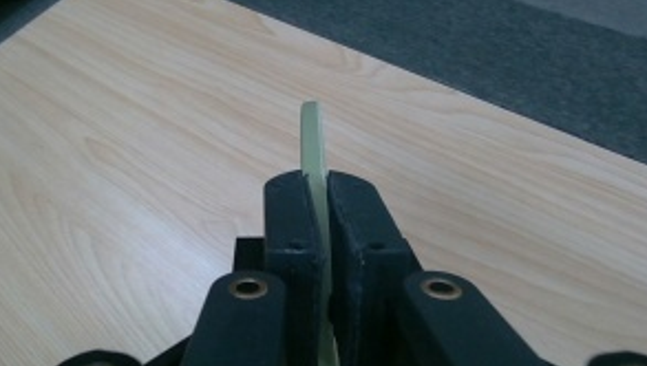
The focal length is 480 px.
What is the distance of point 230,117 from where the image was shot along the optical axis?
0.353 m

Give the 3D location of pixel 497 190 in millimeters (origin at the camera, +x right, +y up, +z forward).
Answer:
(108, -5, 314)

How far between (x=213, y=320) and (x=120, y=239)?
0.865 feet

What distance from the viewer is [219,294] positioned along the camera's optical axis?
69 millimetres

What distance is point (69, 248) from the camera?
0.972 feet

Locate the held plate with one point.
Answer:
(314, 142)

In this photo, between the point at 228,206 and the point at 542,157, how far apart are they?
0.677 feet

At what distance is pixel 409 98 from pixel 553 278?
0.503 feet

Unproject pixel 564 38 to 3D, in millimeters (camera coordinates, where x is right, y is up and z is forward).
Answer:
(584, 355, 1235)

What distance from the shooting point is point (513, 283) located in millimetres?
281

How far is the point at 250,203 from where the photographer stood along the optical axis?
0.312m

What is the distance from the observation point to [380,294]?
0.254ft

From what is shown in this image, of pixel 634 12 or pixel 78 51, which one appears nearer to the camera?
pixel 78 51

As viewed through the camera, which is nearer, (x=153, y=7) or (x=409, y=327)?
(x=409, y=327)

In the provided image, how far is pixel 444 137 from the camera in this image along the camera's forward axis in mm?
338

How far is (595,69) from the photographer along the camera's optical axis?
1173 mm

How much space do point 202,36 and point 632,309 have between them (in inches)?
14.01

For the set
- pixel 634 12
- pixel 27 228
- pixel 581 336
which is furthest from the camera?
pixel 634 12
